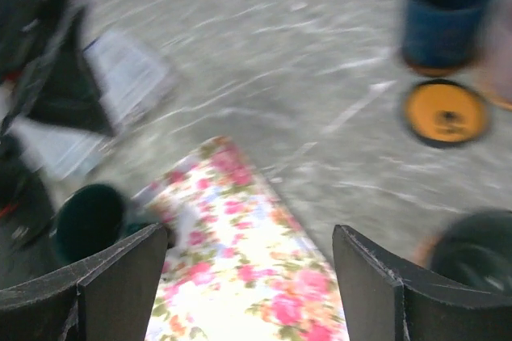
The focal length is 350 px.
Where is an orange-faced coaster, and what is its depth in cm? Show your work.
Location: (445, 110)
Opposite edges: (406, 124), (484, 101)
Size in the image = sqrt((484 - 406)**2 + (124 - 101)**2) = 81 px
Real size ~ 8.1 cm
Distance = focal length * real size / size in the image = 350 * 8.1 / 81 = 35.0 cm
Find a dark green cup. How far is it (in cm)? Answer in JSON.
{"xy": [98, 219], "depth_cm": 38.3}
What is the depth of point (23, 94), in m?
0.244
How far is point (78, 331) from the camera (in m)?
0.081
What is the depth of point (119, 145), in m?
0.484
